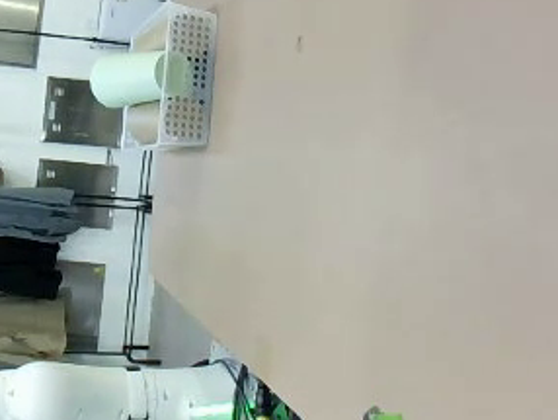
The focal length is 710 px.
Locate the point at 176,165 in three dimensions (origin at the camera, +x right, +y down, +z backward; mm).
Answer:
(-165, -73, -1147)

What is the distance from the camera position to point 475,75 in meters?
0.457

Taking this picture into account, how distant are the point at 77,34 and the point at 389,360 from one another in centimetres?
392.0

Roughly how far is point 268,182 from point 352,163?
0.628 ft

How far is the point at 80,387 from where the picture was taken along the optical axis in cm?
104.2

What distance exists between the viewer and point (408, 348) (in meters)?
0.508

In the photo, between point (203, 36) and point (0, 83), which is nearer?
point (203, 36)

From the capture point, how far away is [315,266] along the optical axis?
25.80 inches

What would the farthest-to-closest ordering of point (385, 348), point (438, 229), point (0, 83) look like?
point (0, 83), point (385, 348), point (438, 229)

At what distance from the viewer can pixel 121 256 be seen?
436.2cm

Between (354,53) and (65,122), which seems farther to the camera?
(65,122)

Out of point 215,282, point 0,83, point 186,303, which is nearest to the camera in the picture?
point 215,282

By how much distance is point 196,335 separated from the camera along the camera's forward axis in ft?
12.138

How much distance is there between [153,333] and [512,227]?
4225 millimetres

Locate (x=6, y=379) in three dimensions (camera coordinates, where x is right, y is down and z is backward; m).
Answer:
(-0.417, 0.267, -1.026)

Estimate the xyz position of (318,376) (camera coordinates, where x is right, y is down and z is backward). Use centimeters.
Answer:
(3.8, 14.8, -62.9)

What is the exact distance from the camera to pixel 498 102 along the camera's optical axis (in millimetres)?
435

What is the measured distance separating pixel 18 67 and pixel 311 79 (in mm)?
3657

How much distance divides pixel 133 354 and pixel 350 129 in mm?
4077

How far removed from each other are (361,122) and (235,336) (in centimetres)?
34.5

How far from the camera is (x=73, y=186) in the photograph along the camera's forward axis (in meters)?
4.150

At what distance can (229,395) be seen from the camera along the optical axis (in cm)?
114.4

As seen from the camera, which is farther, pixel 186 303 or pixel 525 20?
pixel 186 303
